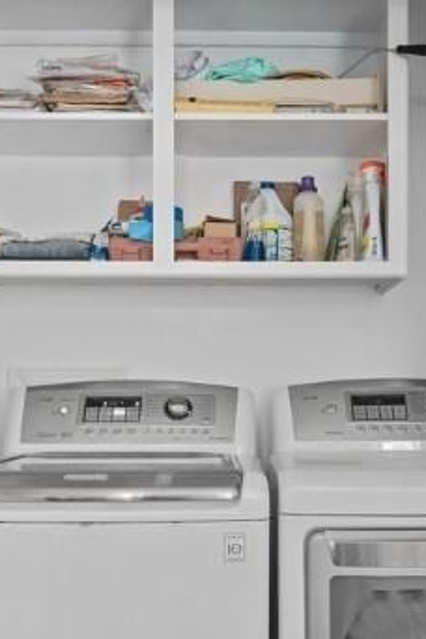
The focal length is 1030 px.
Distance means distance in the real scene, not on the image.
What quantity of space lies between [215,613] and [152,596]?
0.12 meters

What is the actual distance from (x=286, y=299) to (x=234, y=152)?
413mm

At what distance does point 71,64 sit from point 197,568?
126 cm

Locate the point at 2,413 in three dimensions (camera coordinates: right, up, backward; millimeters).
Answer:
(-555, -251, -2737)

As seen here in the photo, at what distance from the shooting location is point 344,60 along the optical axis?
2766mm

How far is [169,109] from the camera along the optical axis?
7.98 ft

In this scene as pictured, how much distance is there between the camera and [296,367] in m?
2.78

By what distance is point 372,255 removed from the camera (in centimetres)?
243

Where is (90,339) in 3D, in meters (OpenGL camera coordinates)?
(-0.33, -0.05, -2.78)

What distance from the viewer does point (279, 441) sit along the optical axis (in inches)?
99.9

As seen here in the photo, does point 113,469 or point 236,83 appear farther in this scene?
point 236,83

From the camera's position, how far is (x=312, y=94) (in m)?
2.48

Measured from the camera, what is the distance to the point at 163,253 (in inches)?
95.6

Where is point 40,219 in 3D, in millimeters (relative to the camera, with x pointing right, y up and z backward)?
(-460, 264, -2794)

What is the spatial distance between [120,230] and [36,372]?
18.2 inches

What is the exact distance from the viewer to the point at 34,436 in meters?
2.53

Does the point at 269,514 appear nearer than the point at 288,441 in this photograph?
Yes

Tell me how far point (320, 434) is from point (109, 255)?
676 millimetres

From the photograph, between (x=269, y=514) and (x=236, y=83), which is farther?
(x=236, y=83)

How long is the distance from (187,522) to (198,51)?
1302 millimetres

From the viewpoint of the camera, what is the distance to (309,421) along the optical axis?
255 centimetres
